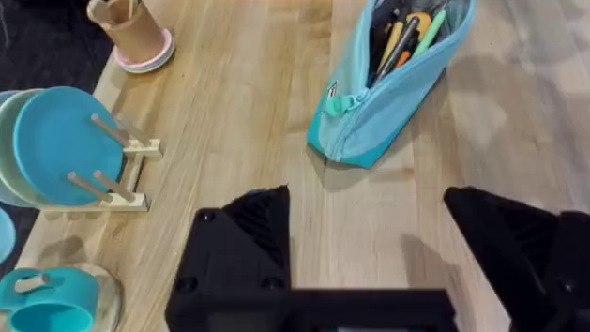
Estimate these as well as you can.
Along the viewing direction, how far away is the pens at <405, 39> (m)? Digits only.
0.378

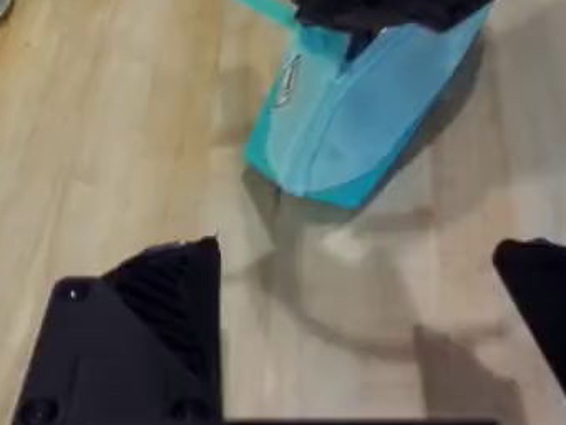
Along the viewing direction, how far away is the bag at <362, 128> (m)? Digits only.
0.327

